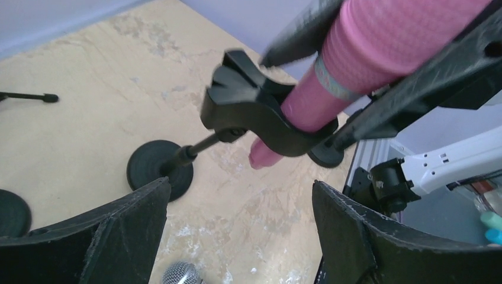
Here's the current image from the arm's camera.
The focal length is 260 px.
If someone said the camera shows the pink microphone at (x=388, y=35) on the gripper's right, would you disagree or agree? agree
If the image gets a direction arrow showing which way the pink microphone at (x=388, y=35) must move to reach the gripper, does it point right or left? left
